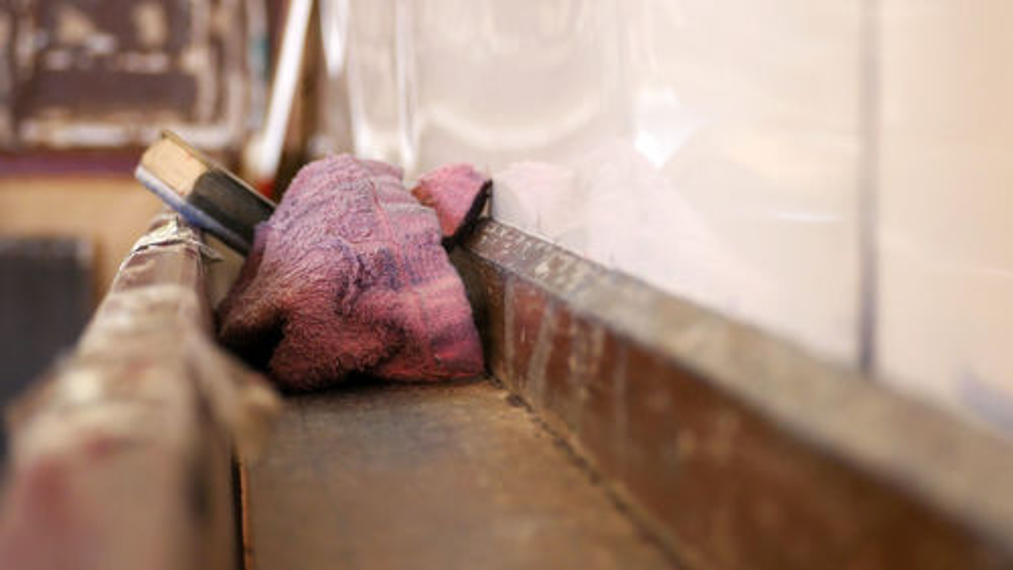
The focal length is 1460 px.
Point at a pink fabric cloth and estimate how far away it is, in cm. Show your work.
Pixel: (351, 285)
Opposite edges: (252, 250), (477, 331)
Size in pixels = √((477 − 252)² + (331 − 250)²) = 239 px
Real size ≈ 12.0 cm
Depth = focal length × real size / size in pixels = 1460 × 12.0 / 239 = 73.3 cm
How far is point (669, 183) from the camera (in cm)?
60.9
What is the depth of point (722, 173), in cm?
57.2
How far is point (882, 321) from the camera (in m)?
0.50
